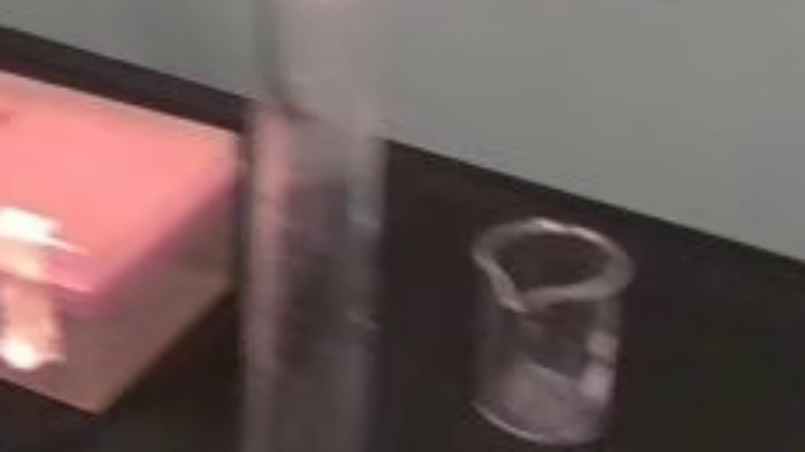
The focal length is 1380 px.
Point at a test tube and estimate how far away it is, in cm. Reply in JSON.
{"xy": [316, 117], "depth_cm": 20.1}
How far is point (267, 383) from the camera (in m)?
0.213
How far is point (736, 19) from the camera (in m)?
0.745
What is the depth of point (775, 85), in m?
0.745
